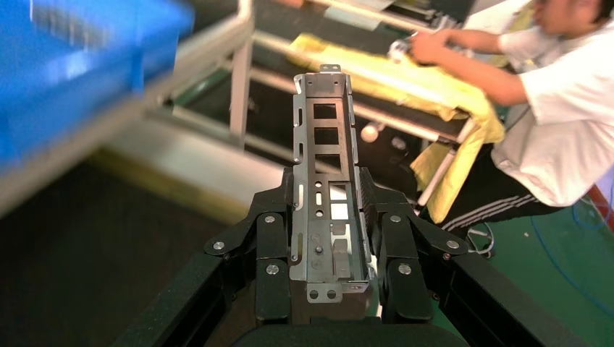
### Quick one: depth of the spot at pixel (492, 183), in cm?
Around 123.3 cm.

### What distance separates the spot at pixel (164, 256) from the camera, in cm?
Depth: 41.7 cm.

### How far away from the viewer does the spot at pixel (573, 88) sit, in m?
Roughly 0.868 m.

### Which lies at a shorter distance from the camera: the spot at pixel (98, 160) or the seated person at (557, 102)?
Pretty sure it's the spot at pixel (98, 160).

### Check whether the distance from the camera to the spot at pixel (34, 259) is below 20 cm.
no

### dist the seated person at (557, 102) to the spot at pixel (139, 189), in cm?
Approximately 108.9 cm.

